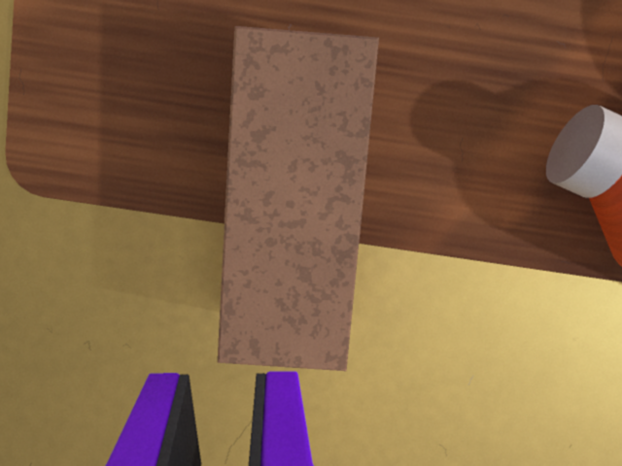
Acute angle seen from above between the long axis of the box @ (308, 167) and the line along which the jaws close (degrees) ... 85
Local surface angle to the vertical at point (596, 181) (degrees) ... 49
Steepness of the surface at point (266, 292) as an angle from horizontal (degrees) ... 0
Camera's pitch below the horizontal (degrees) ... 79
